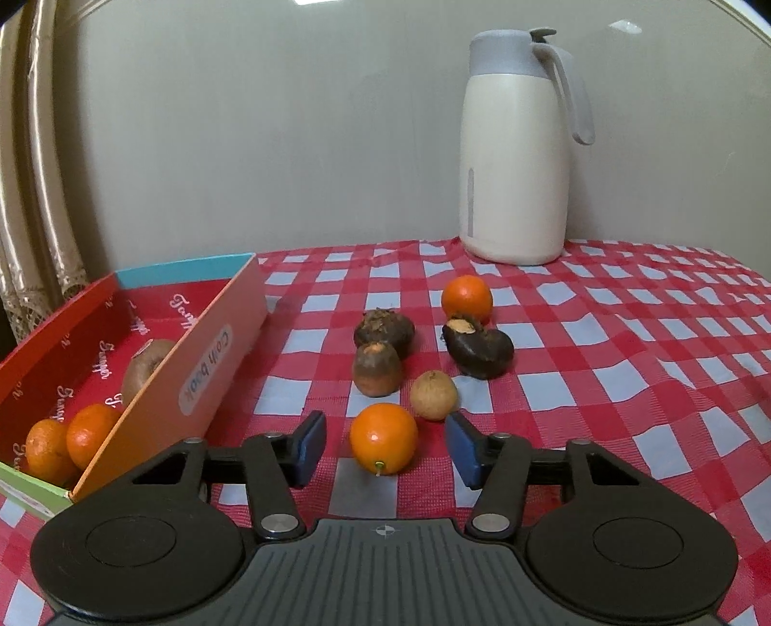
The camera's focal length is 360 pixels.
Suppose someone at the camera is told the kiwi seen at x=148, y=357 is rightward of the small orange seen at x=384, y=433. Were they told the truth?
A: yes B: no
=> B
To move the view from the kiwi over to the small orange seen at x=384, y=433, should the camera pan left or right?
A: left B: right
=> B
If you stood in front of the camera facing into its lens, which hand would be on the side of the box seen at x=188, y=290: right or left?
A: left B: right
=> B
